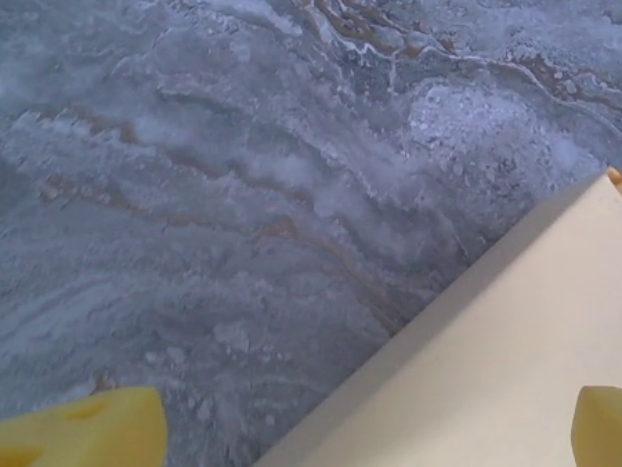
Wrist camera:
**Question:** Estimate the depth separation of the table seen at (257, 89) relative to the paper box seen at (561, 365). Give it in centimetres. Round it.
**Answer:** 3

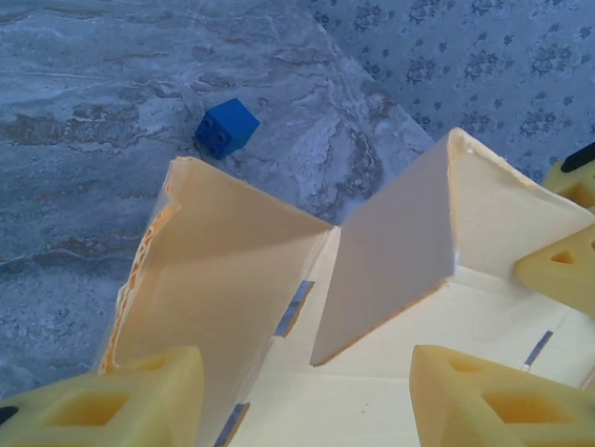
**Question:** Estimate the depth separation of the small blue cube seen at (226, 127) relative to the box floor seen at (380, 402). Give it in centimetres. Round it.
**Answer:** 18

